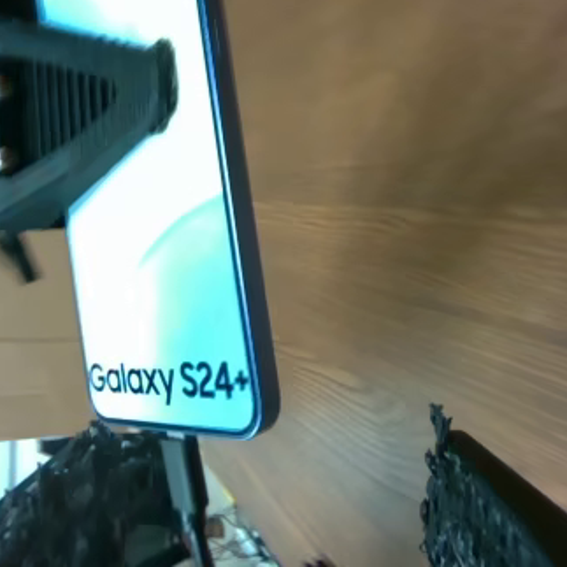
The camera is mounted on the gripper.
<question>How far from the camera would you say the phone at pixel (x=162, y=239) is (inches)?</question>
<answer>5.8 in</answer>
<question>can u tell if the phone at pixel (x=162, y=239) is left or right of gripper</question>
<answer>left</answer>
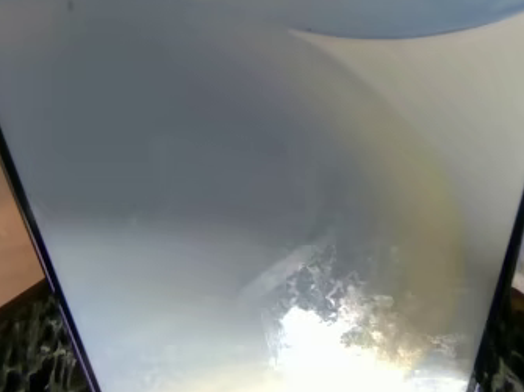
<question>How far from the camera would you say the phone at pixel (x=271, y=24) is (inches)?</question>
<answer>2.3 in</answer>
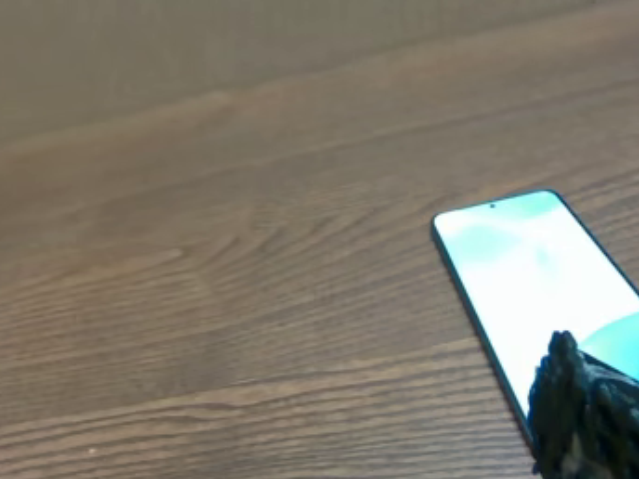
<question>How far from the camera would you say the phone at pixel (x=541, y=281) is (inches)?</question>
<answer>11.8 in</answer>
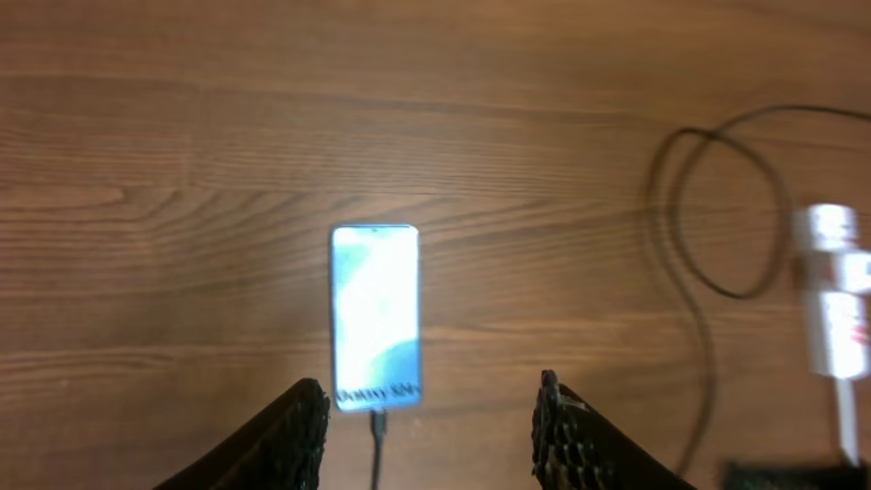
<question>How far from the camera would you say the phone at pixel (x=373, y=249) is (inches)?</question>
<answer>15.2 in</answer>
